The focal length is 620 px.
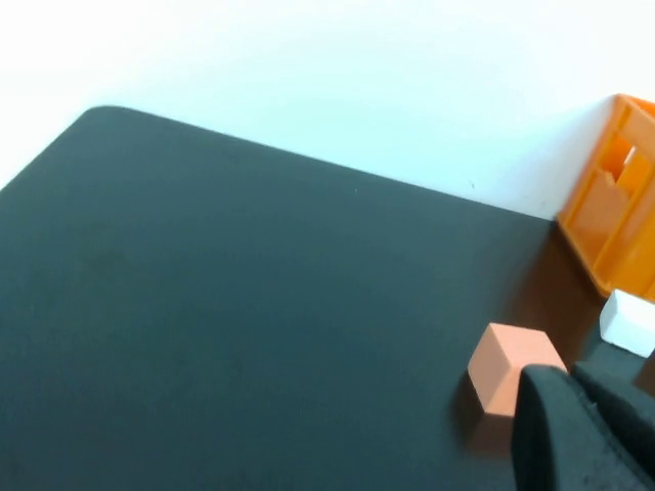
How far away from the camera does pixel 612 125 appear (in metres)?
0.559

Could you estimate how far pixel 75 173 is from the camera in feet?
1.495

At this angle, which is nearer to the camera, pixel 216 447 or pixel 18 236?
pixel 216 447

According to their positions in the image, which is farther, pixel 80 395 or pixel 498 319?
pixel 498 319

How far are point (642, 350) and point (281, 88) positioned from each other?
36.4 centimetres

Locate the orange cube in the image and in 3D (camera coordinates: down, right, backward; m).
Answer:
[504, 366], at (0.062, 0.099, -0.340)

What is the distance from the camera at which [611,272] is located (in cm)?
50.8

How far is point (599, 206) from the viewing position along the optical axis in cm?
55.0

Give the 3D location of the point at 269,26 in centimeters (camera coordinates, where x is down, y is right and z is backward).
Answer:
(-19.6, -4.6, -53.4)

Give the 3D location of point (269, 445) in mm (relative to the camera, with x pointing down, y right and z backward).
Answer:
(90, -25, -292)

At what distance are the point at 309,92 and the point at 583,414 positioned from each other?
505mm

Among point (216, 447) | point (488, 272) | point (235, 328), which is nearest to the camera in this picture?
point (216, 447)

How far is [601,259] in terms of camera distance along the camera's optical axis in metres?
0.522

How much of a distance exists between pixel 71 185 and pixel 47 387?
0.639ft

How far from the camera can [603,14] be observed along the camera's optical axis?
522mm

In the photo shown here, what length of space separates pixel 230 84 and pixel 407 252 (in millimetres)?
226

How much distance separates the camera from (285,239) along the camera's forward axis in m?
0.454

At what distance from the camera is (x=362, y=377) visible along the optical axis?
34.9cm
